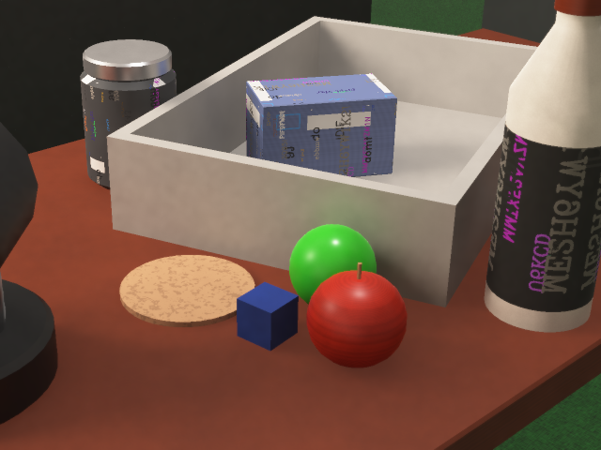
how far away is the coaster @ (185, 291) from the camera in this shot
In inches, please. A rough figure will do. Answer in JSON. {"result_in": 27}
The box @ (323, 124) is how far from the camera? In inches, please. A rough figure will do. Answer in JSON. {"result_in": 32}
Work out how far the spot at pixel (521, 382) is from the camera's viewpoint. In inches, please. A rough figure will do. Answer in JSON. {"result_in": 23}
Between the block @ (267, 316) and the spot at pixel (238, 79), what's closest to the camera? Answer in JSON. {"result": "block @ (267, 316)"}
